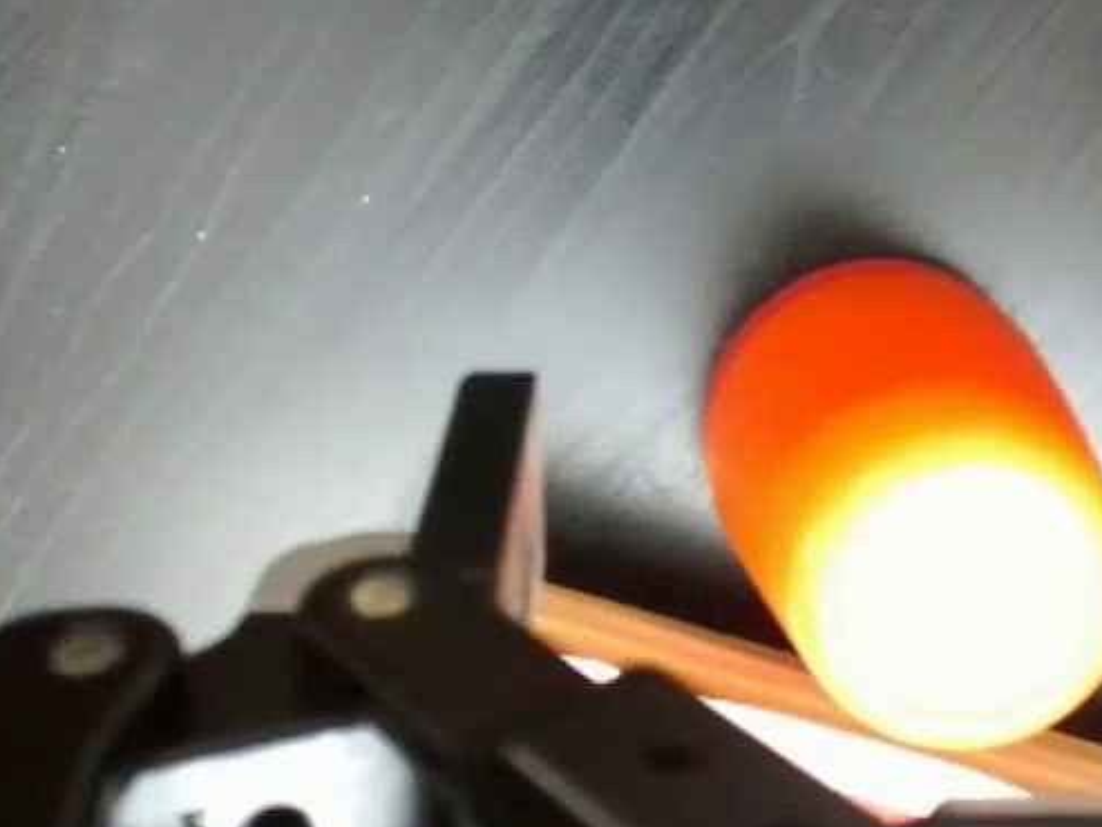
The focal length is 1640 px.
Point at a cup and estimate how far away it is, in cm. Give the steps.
Position in the image: (890, 398)
Edges: (761, 597), (1075, 417)
Size in pixels = √((1075 − 761)² + (597 − 417)²) = 362 px
Real size ≈ 6.2 cm
Distance = focal length × real size ÷ size in pixels = 1640 × 6.2 ÷ 362 = 28.1 cm
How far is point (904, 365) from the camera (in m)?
0.29
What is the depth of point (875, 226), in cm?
36.3
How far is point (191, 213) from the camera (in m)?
0.36
